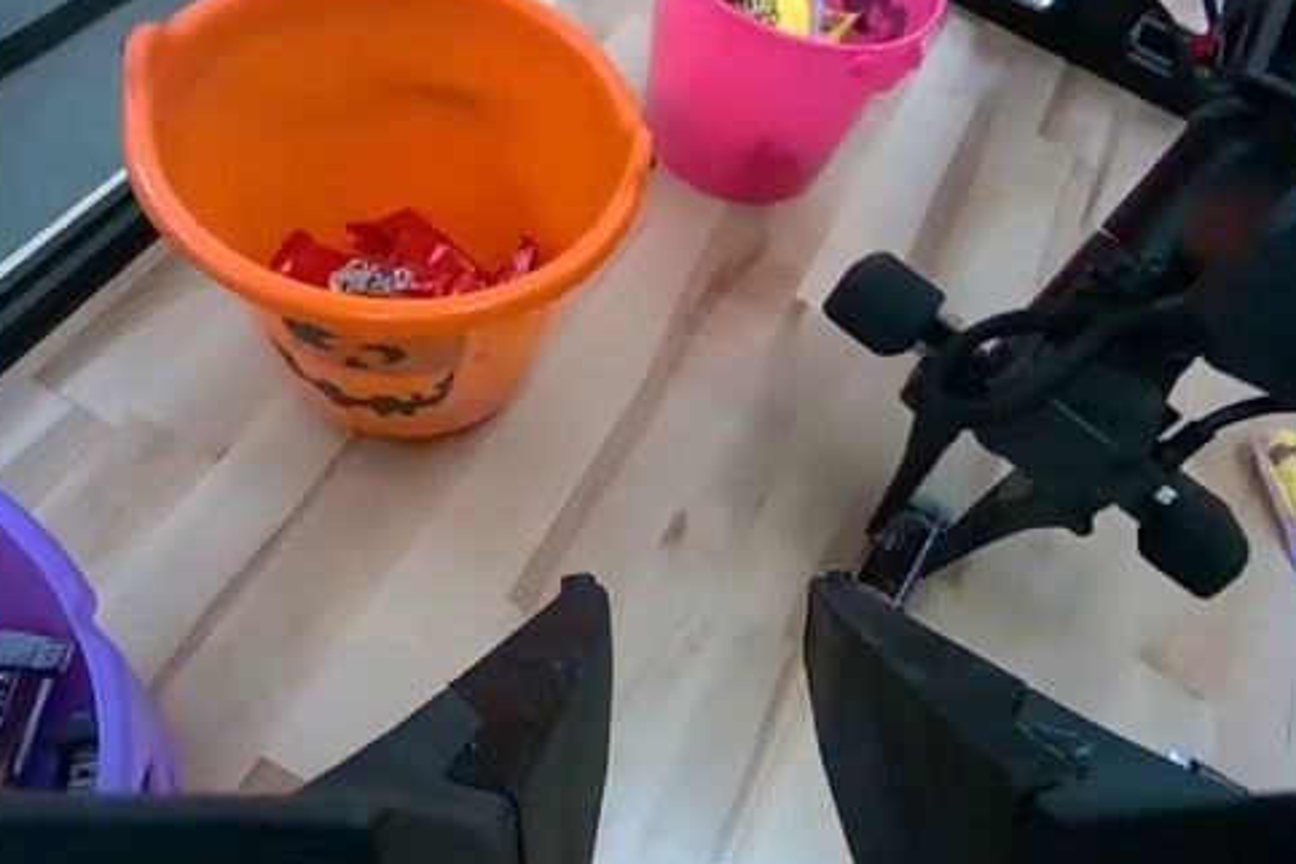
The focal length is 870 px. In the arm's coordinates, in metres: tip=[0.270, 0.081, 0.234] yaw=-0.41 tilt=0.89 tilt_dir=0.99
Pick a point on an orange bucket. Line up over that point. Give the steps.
Orange bucket: pixel (347, 95)
Where the gripper would land: (534, 840)
Gap right in the image ≈ -0.098 m
Gap up in the image ≈ 0.264 m
Image right, in the arm's axes = (cos(yaw), sin(yaw)) = (cos(-0.41), sin(-0.41)) = (0.917, -0.399)
Image up, in the arm's axes = (-sin(yaw), cos(yaw)) = (0.399, 0.917)
Move = gap right × image right + gap up × image up = -0.098 × (0.917, -0.399) + 0.264 × (0.399, 0.917) = (0.015, 0.281) m
Target = tip + move = (0.270, 0.081) + (0.015, 0.281) = (0.285, 0.362) m
Length of the move = √(0.015² + 0.281²) = 0.281 m
Lined up to begin with (within 0.02 m)? 0.281 ≥ 0.02, so no
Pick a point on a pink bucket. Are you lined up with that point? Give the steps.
Pink bucket: pixel (760, 92)
Where the gripper would land: (534, 840)
Gap right in the image ≈ 0.081 m
Gap up in the image ≈ 0.318 m
Image right, in the arm's axes = (cos(yaw), sin(yaw)) = (cos(-0.41), sin(-0.41)) = (0.917, -0.399)
Image up, in the arm's axes = (-sin(yaw), cos(yaw)) = (0.399, 0.917)
Move = gap right × image right + gap up × image up = 0.081 × (0.917, -0.399) + 0.318 × (0.399, 0.917) = (0.201, 0.259) m
Target = tip + move = (0.270, 0.081) + (0.201, 0.259) = (0.471, 0.340) m
Length of the move = √(0.201² + 0.259²) = 0.328 m
Lined up (within 0.02 m)? 0.328 ≥ 0.02, so no
